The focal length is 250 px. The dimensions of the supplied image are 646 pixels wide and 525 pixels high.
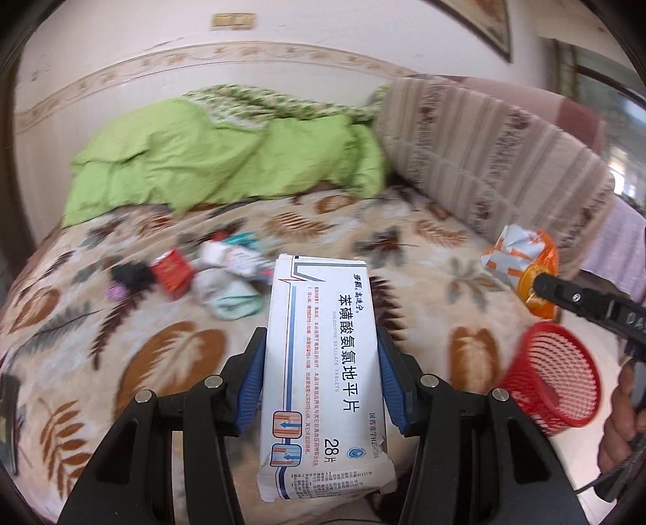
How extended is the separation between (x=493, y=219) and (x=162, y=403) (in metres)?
0.664

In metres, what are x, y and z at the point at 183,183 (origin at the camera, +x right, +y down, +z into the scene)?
(-0.353, -0.217, 0.538)

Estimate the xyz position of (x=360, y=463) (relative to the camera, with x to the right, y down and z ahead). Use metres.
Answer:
(0.015, 0.075, 0.073)

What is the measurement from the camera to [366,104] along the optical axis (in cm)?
101.2

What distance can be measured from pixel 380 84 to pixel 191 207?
3.512 ft

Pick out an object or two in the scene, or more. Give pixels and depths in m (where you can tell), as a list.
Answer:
- red mesh basket (553,384)
- leaf-patterned blanket (202,343): 0.262 m
- white medicine box (323,364): 0.101 m
- green duvet (226,162): 0.592 m
- striped folded quilt (496,154): 0.435 m

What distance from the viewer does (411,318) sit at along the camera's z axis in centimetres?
31.7

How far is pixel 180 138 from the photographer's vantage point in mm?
521

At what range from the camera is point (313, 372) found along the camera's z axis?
98 mm

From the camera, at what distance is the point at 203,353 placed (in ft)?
0.816

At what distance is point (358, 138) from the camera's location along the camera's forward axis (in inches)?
30.72

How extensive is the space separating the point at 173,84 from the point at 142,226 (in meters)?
0.625

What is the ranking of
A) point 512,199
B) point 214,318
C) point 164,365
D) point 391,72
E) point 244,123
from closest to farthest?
point 164,365
point 214,318
point 512,199
point 244,123
point 391,72

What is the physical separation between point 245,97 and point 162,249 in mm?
652

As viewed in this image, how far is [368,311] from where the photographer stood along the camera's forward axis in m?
0.118

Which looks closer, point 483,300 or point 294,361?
point 294,361

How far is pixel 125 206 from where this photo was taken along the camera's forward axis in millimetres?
535

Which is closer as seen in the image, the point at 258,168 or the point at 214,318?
the point at 214,318
